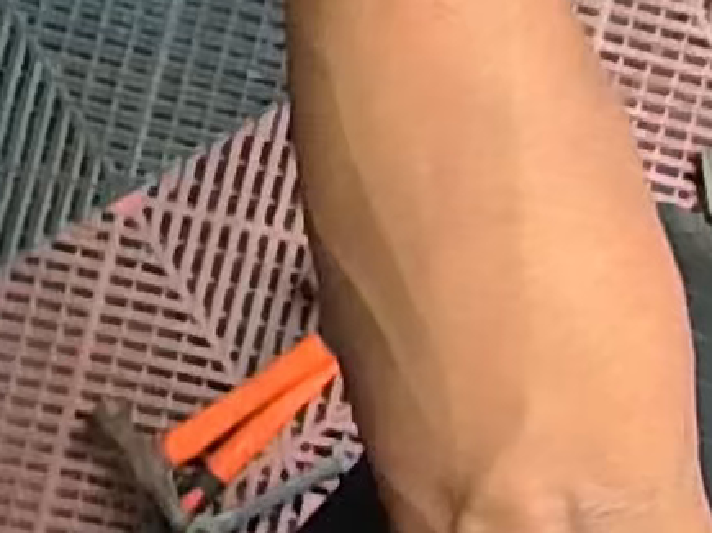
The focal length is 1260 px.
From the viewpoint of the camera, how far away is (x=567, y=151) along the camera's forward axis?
0.294m

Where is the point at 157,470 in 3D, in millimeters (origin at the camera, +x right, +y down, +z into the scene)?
(-126, 130, 808)

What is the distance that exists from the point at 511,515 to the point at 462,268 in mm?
63

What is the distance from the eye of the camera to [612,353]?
300 mm

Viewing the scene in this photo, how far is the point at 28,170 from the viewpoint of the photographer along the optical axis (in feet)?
2.736

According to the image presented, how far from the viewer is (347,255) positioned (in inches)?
12.25

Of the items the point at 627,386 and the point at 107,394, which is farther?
the point at 107,394

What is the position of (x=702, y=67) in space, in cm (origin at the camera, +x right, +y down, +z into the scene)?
(24.0, -13.8, 86.2)

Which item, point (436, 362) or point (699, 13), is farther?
point (699, 13)

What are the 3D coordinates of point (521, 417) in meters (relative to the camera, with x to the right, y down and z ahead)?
(0.040, 0.037, 0.302)

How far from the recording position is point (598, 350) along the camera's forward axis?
0.982ft

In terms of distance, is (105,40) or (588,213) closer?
(588,213)

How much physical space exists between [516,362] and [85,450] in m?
0.590

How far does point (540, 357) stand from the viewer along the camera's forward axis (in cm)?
30.0

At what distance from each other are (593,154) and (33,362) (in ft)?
2.001

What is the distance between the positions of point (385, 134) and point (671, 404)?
0.320 feet

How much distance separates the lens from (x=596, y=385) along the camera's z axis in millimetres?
301

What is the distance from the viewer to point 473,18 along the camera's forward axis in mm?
289

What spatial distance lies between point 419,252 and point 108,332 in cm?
57.0

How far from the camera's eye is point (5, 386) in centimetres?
83.6

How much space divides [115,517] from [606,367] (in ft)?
1.970
